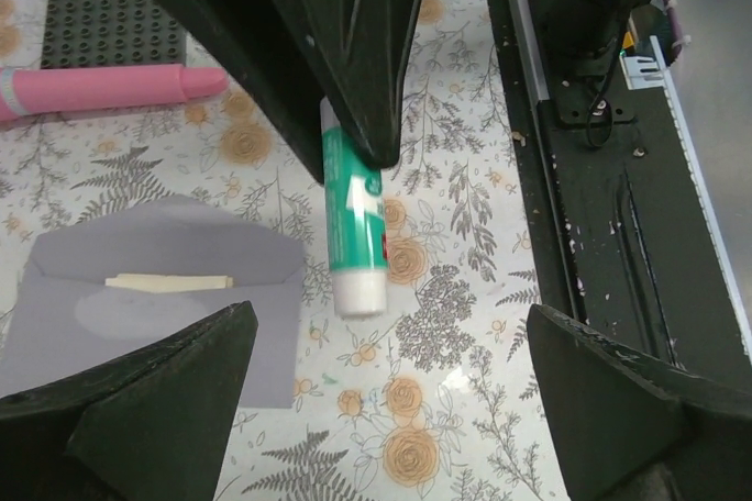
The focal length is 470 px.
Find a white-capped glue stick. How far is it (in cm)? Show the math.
Position in the image: (357, 252)
Endpoints: (351, 140), (360, 317)
Size in the image = √((360 − 351)² + (317 − 140)²) = 177 px
Real size ≈ 5.7 cm
Distance = focal length × real size ÷ size in the image = 470 × 5.7 ÷ 177 = 15.1 cm
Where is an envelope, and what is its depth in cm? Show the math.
Position in the image: (81, 323)
Endpoints: (18, 294), (300, 304)
Size in the image = √((300 − 18)² + (304 − 294)²) = 282 px
Real size ≈ 22.2 cm
Distance = focal length × real size ÷ size in the image = 470 × 22.2 ÷ 282 = 37.0 cm
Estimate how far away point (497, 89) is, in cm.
43.5
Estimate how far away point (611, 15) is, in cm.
38.9
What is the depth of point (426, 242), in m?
0.388
